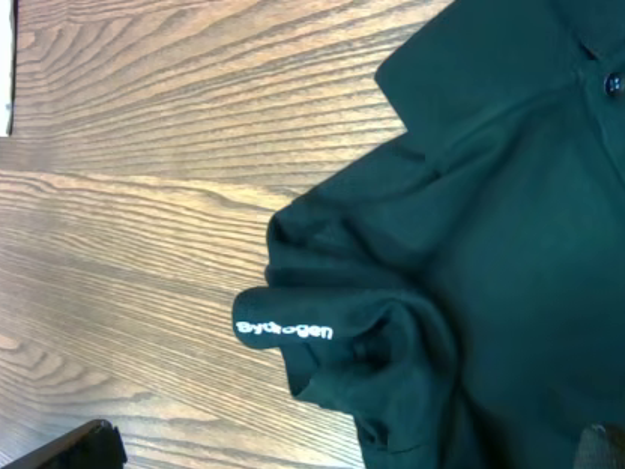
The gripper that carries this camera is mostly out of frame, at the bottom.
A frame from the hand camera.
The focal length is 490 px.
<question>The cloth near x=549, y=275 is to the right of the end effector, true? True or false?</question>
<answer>true</answer>
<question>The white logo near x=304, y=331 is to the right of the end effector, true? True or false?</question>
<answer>false</answer>
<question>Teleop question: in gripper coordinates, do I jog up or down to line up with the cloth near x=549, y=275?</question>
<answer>down</answer>
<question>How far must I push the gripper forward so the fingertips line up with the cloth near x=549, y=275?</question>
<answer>14.2 cm</answer>
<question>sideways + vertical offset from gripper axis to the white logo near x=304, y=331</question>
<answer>left: 2.4 cm, down: 6.2 cm</answer>
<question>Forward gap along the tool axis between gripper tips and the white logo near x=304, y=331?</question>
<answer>14.3 cm</answer>
